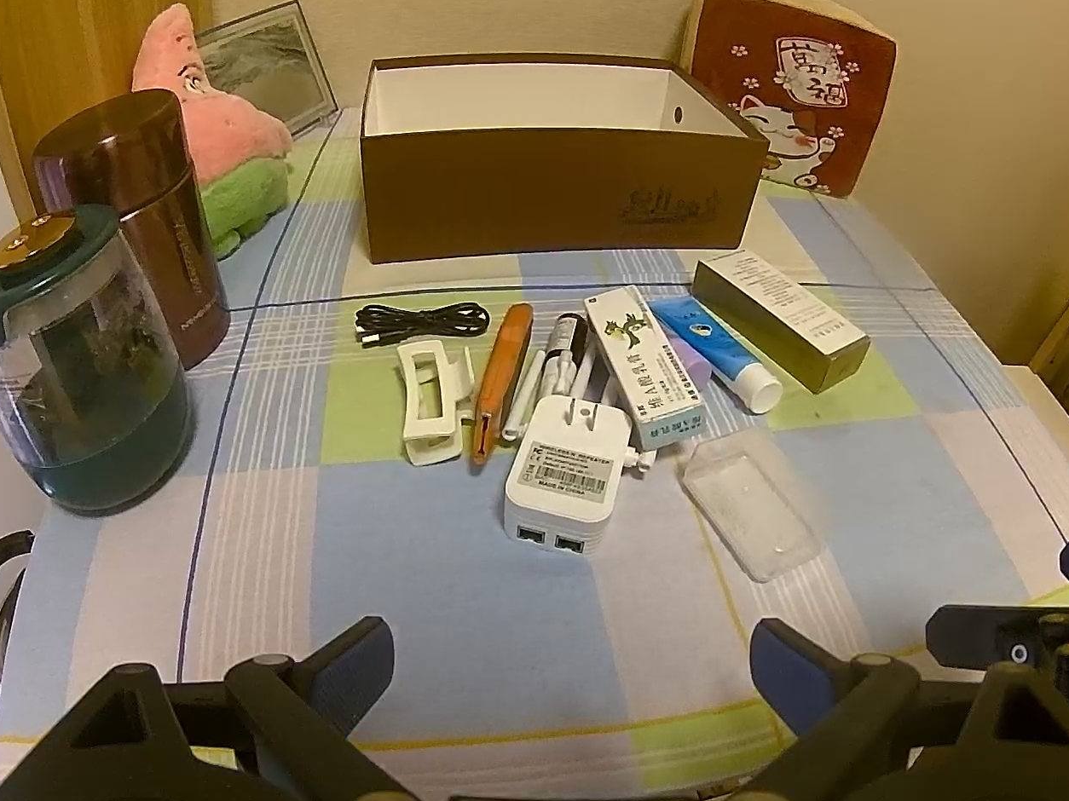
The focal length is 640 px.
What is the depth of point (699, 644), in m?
0.32
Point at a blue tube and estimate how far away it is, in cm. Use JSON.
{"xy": [734, 362], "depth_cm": 42.7}
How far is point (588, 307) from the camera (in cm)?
42.1
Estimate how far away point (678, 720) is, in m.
0.29
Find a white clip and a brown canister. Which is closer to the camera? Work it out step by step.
White clip: pixel (430, 435), depth ≈ 35.6 cm
Brown canister: pixel (123, 155), depth ≈ 27.7 cm
Comparison: 27.7 < 35.6
Closer: brown canister
